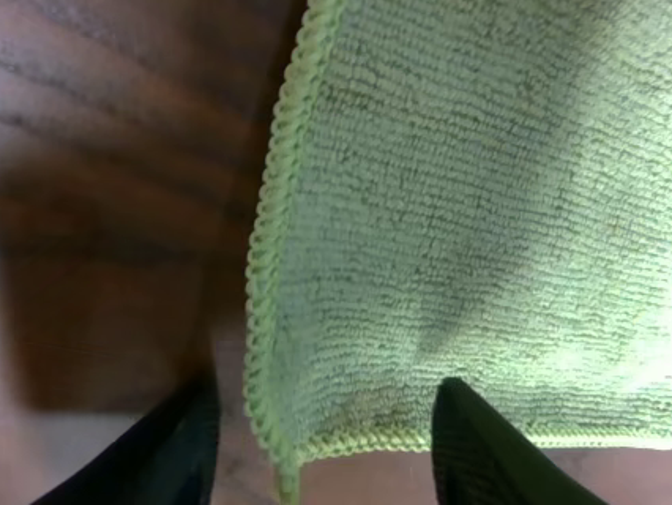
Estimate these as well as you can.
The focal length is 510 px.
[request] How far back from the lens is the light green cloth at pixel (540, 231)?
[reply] ~9.8 cm
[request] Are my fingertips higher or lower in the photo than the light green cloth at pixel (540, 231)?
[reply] Lower
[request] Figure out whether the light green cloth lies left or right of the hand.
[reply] Right
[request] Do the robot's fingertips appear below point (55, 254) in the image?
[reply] Yes
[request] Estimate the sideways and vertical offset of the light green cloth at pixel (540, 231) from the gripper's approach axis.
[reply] 4.3 cm to the right and 2.8 cm up
